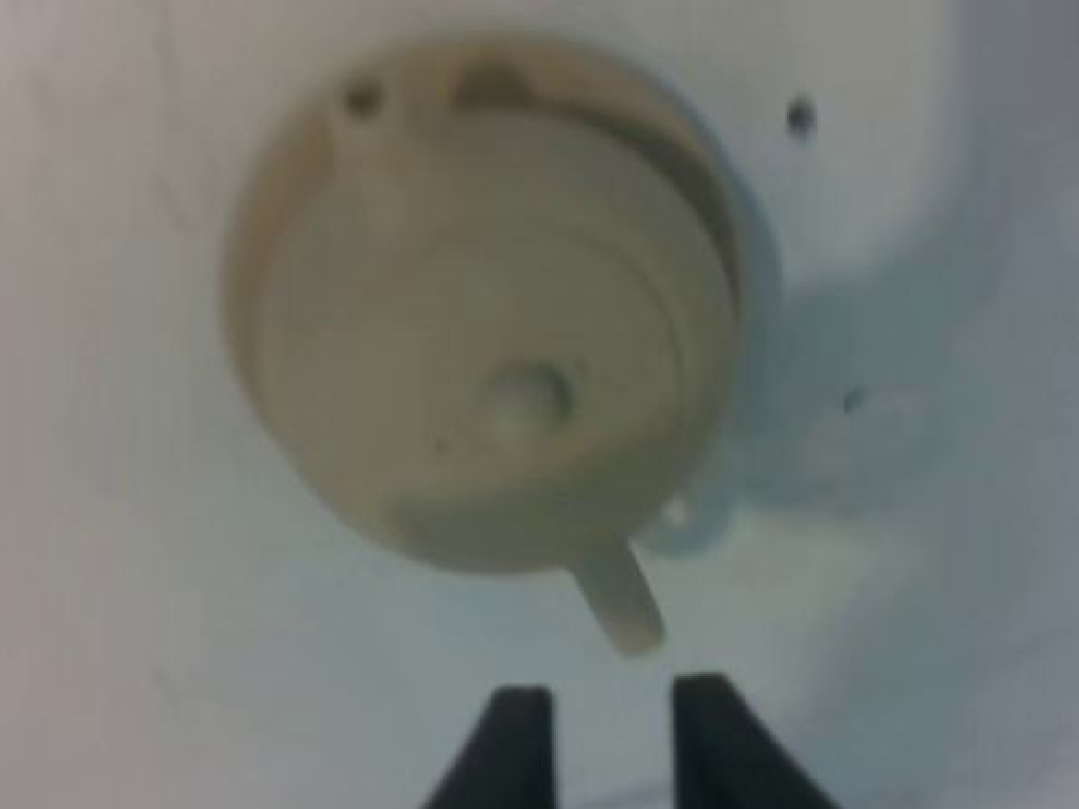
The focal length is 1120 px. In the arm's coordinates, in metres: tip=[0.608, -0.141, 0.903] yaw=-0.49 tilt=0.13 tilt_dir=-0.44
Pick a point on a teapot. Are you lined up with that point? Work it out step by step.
Teapot: at (490, 351)
Spot straight below the gripper: (502, 456)
Offset right in the image ≈ -0.002 m
Offset up in the image ≈ 0.018 m
Image right, in the arm's axes = (cos(yaw), sin(yaw)) = (cos(-0.49), sin(-0.49)) = (0.882, -0.471)
Image up, in the arm's axes = (-sin(yaw), cos(yaw)) = (0.471, 0.882)
Move = offset right × image right + offset up × image up = -0.002 × (0.882, -0.471) + 0.018 × (0.471, 0.882) = (0.007, 0.017) m
Goal = tip + move = (0.608, -0.141) + (0.007, 0.017) = (0.615, -0.124) m
Length of the move = √(0.007² + 0.017²) = 0.018 m
Lined up (within 0.02 m)? 0.018 < 0.02, so yes
